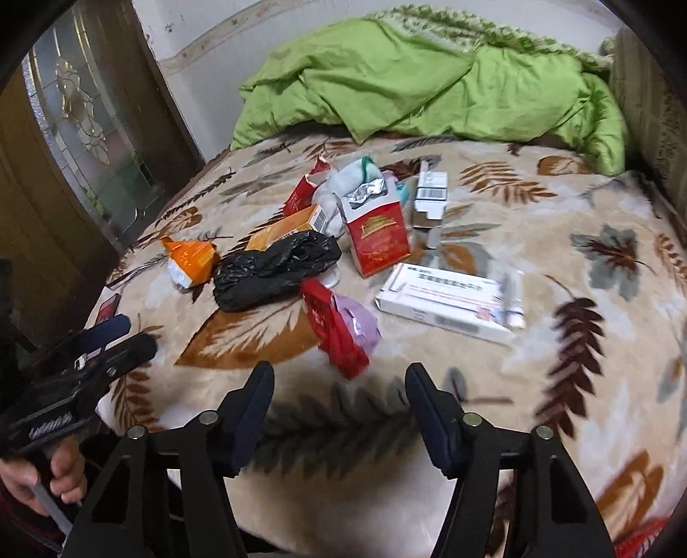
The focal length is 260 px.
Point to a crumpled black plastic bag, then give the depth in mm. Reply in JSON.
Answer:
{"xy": [275, 268], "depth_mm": 230}

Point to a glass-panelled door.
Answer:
(86, 128)

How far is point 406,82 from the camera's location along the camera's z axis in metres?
0.39

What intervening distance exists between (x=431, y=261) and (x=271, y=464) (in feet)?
0.75

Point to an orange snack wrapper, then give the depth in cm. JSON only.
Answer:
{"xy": [191, 262], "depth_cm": 28.1}

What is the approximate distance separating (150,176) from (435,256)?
1.09 metres

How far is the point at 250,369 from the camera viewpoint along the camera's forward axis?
0.691 ft

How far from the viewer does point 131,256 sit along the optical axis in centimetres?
45.9

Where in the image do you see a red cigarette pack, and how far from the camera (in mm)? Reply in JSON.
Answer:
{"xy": [378, 240], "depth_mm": 236}

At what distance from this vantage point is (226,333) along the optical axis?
243mm

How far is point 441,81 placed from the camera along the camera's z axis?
1.258 feet

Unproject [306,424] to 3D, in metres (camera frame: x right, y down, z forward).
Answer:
(-0.023, 0.091, 0.172)

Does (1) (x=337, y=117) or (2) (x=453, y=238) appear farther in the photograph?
(1) (x=337, y=117)

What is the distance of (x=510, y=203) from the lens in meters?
0.28

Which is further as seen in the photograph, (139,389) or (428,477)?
(139,389)

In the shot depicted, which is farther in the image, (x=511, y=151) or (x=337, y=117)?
(x=337, y=117)

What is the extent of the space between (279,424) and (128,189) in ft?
3.42

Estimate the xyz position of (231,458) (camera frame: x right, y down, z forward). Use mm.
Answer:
(-32, 48, 63)

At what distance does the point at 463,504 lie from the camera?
0.141ft

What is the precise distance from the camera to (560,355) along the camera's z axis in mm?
148

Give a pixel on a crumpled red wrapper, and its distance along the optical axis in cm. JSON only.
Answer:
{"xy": [337, 330], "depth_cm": 17.2}

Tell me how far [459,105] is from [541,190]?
293 millimetres

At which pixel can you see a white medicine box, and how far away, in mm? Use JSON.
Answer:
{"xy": [451, 300], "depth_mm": 198}
